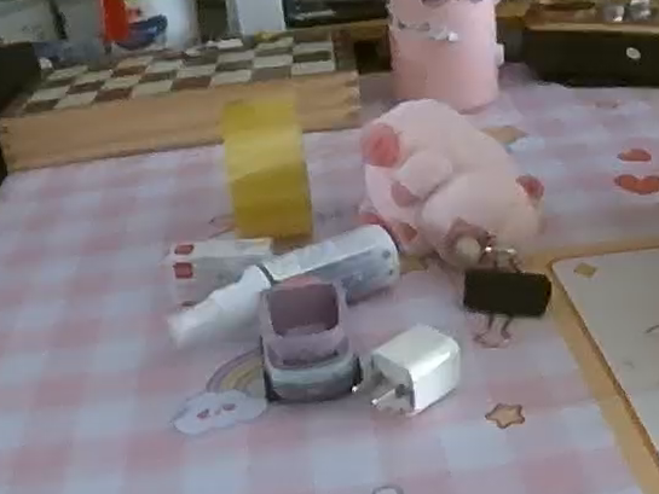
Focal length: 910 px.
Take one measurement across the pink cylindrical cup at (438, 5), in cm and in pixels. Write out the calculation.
True span ≈ 8.2 cm
Endpoints: (389, 7), (496, 4)
Span in the image = √((496 − 389)² + (7 − 4)²) = 107 px
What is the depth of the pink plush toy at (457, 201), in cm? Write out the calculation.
True span ≈ 9.5 cm
Endpoints: (372, 122), (507, 248)
Span in the image = √((507 − 372)² + (248 − 122)²) = 185 px
Depth = focal length × true span / span in the image = 910 × 9.5 / 185 = 46.7 cm
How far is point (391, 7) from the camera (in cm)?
67.3
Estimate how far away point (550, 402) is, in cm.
38.4
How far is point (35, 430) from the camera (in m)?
0.40
